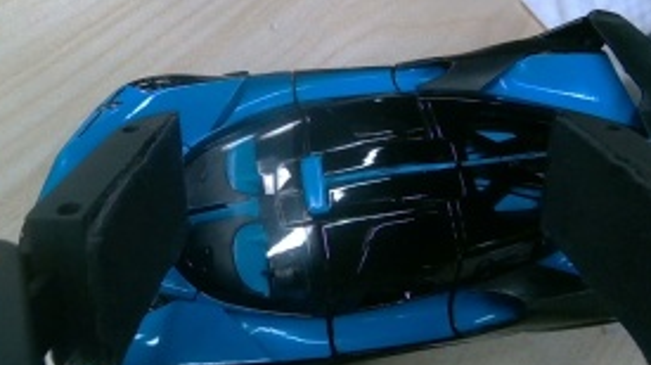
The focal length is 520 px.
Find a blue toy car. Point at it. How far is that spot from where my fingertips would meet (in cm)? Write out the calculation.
Where the fingertips would meet: at (359, 145), depth ≈ 11.4 cm
Blue toy car: at (368, 250), depth ≈ 9.8 cm
Forward = object depth − fingertip depth = 9.8 − 11.4 = -1.6 cm
Right of the fingertips ≈ 0.0 cm
Down from the fingertips ≈ 1.9 cm
Total distance = √(forward² + right² + down²) = √((-1.6)² + 0.0² + 1.9²) = 2.5 cm
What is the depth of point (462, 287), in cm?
10.1
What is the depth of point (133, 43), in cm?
15.0
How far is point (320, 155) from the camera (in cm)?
10.3
